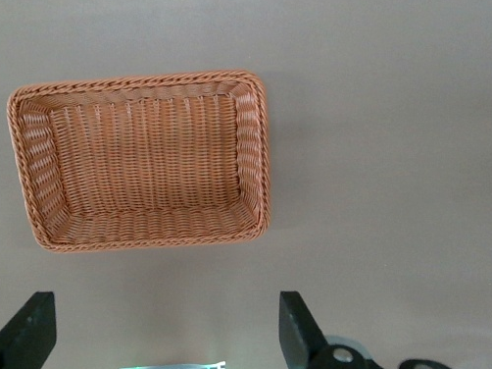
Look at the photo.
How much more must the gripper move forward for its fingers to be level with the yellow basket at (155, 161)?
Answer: Roughly 16.4in.
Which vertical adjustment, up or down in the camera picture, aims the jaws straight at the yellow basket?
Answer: Up.
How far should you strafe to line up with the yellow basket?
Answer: 1.8in left.
